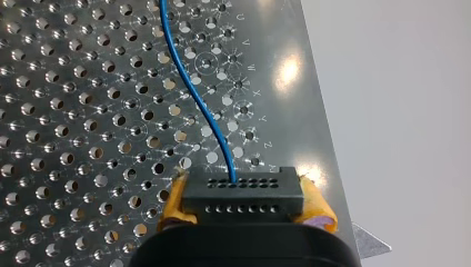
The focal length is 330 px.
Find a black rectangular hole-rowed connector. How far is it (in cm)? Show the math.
Location: (262, 199)
Opposite edges: (182, 197), (302, 194)
Size in pixels = √((302 − 182)² + (197 − 194)²) = 120 px
Physical size ≈ 3.9 cm
Distance = focal length × physical size ÷ size in pixels = 330 × 3.9 ÷ 120 = 10.7 cm
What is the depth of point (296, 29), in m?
0.26
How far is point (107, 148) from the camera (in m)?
0.24
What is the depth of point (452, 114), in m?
0.28
